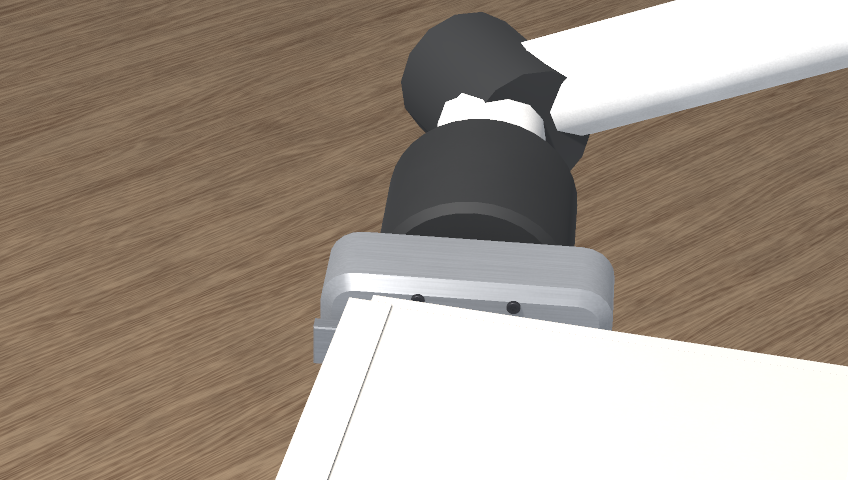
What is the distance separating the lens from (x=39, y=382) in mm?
2424

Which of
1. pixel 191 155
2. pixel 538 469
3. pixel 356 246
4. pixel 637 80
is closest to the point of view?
pixel 538 469

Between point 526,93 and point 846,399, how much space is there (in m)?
0.45

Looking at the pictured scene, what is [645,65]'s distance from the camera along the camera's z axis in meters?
0.91

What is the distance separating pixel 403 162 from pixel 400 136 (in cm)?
216.0

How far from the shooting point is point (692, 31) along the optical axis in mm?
904

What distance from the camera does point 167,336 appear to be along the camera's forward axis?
2527mm

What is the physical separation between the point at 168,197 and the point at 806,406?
7.834ft

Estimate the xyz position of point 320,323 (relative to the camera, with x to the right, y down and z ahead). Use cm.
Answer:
(-3.7, 3.0, 80.3)

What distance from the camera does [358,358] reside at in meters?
0.47

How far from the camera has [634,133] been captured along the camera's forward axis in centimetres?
309.1

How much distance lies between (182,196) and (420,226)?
6.653 ft

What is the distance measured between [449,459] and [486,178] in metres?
0.40

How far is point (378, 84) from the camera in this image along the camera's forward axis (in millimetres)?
3169

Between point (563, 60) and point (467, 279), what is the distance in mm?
155

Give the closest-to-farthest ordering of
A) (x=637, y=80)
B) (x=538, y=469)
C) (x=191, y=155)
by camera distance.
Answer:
(x=538, y=469) → (x=637, y=80) → (x=191, y=155)

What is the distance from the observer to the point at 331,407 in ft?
1.49

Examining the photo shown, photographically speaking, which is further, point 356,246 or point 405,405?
point 356,246

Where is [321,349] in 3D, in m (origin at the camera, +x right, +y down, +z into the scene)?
(-0.037, 0.039, 0.806)

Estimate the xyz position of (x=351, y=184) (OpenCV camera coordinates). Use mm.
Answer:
(-93, -71, 2891)

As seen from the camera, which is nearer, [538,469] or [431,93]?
[538,469]

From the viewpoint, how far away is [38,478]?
2267 mm
